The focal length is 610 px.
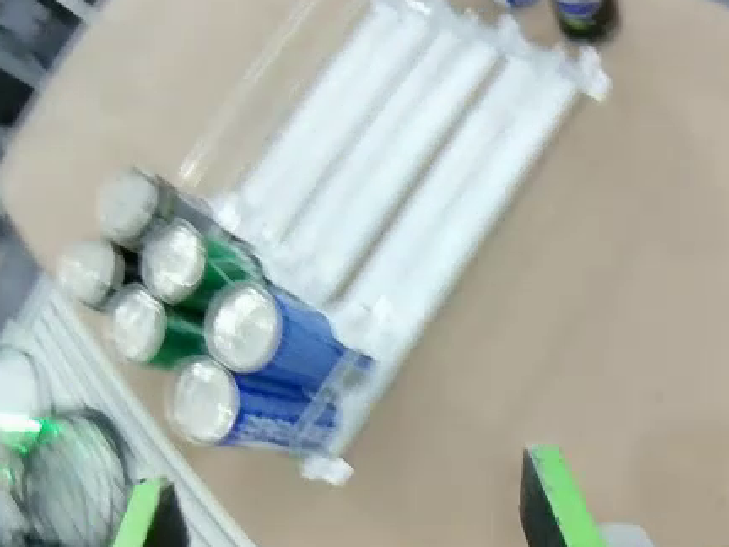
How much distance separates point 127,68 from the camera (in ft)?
2.399

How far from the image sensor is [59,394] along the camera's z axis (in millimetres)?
838

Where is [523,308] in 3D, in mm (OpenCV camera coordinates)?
(114, 24, 431)

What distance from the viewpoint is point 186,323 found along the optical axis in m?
0.416

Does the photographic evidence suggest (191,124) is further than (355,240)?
Yes

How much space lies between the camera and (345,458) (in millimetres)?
461

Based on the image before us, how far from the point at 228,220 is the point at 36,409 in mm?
535

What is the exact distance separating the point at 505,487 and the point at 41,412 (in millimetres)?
733

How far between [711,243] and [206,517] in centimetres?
60.7

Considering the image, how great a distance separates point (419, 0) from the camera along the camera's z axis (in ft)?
1.785

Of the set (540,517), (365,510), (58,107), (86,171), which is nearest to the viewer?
(540,517)

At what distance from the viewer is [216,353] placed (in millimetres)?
361

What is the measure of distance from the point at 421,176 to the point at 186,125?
0.295 m

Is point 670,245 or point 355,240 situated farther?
point 355,240

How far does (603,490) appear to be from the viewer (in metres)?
0.372

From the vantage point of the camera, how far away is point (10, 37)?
2.331 metres

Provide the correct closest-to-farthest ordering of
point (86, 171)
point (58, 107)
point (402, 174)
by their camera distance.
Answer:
1. point (402, 174)
2. point (86, 171)
3. point (58, 107)

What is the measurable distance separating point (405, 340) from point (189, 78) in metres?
0.415

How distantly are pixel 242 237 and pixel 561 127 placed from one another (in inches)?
11.22

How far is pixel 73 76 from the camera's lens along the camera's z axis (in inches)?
31.27

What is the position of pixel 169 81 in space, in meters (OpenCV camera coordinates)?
(-0.231, -0.228, 0.681)

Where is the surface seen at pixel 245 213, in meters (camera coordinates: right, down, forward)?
(-0.107, -0.054, 0.546)

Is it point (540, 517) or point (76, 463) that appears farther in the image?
point (76, 463)
